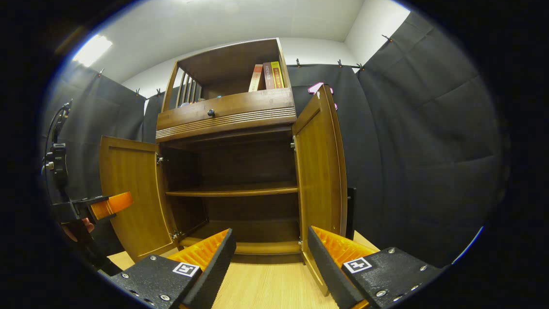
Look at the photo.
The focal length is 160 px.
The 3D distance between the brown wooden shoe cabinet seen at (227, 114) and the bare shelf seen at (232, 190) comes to 31.5 cm.
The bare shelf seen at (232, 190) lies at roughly 54.7 cm from the camera.
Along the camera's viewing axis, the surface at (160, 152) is 52.3 cm out.
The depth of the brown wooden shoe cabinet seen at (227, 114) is 52.1 cm.
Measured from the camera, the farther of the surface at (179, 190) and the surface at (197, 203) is the surface at (197, 203).
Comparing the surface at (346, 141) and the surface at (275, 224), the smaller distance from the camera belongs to the surface at (275, 224).
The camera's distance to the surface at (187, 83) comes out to 77.3 cm.
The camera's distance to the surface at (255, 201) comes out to 85.9 cm.
